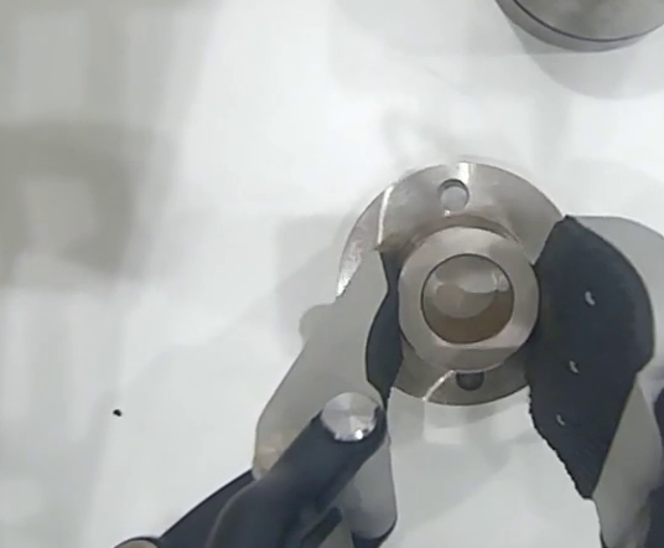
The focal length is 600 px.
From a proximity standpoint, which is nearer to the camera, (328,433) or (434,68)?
(328,433)

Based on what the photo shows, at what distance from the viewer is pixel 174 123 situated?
14.7 cm

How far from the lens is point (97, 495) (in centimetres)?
16.4

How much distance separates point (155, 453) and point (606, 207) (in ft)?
0.413

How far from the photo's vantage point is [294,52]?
0.139 meters

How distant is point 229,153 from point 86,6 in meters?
0.047

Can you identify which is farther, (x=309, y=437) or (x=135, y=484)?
(x=135, y=484)

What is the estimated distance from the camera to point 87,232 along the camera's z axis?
0.154 meters

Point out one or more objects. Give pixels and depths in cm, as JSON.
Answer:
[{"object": "small flanged fitting", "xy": [461, 291], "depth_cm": 11.7}]

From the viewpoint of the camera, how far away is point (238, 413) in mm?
154

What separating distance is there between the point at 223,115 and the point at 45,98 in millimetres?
42

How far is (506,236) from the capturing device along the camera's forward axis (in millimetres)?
118

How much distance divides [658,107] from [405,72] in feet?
0.197

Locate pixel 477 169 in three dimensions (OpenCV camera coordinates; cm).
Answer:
(3.0, -2.2, 12.2)

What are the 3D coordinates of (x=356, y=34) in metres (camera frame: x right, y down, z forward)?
(0.005, -0.055, 0.136)

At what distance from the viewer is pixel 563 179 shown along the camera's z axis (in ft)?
0.428

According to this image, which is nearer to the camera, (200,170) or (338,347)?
(338,347)

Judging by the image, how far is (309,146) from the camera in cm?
14.1
